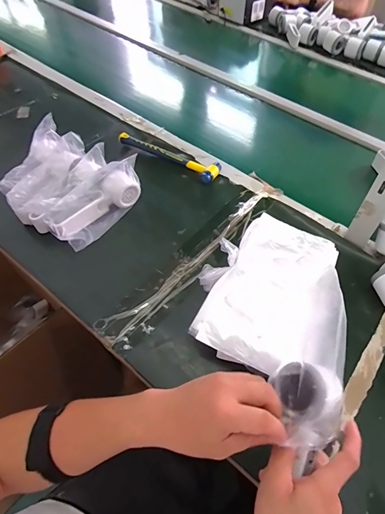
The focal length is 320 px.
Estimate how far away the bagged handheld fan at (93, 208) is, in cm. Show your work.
Edges: (48, 227), (136, 154)
Physical size across the view: about 20.5 cm
Apparent size = sqrt((136 - 48)^2 + (227 - 154)^2) = 114 px
Distance = focal length * physical size / apparent size = 320 * 20.5 / 114 = 57.5 cm
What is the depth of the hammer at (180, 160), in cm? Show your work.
Edges: (119, 140), (219, 173)
Physical size across the view: about 23.5 cm
Apparent size = sqrt((219 - 119)^2 + (173 - 140)^2) = 105 px
Distance = focal length * physical size / apparent size = 320 * 23.5 / 105 = 71.6 cm
